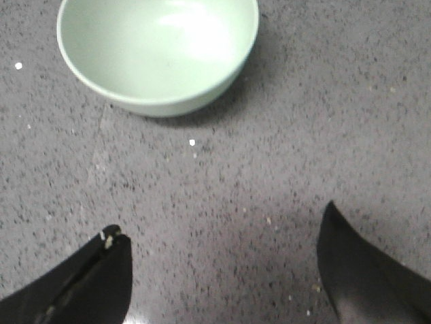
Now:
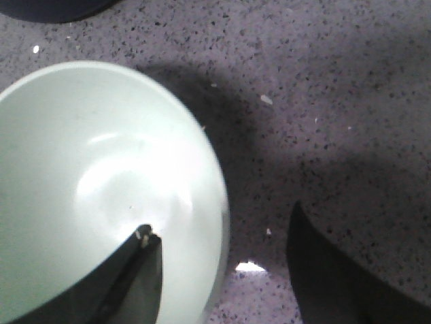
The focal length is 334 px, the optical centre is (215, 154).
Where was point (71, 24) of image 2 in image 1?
out of view
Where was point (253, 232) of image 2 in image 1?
[253, 86]
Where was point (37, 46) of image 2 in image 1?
out of view
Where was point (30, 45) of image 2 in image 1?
out of view
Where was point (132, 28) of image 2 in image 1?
out of view
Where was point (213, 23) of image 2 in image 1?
out of view
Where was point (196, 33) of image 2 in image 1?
out of view
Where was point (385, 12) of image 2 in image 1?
out of view
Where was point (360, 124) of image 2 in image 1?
[320, 35]
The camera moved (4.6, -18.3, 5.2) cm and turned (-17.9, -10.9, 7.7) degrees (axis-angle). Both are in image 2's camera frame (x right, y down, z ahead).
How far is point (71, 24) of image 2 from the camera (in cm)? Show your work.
Same point in image 1: out of view, so can't triangulate
Estimated depth ≈ 21.1 cm
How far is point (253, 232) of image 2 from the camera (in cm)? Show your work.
Same point in image 1: (253, 86)
Lens distortion: small
Without the rotation = (253, 86) rotated by (17.9, 10.9, -7.7) degrees = (310, -50)
Parallax in y = -50 - 232 = -282 px
Pixels from centre = -50 - 154 = -204 px
Depth = (focal length × move down - pixels from centre × move ahead) / parallax = (334 × (-18.3) - (-204) × 5.2) / (-282) = (-6112.2 - (-1060.8)) / (-282) = -5051.4 / (-282) = 17.9 cm
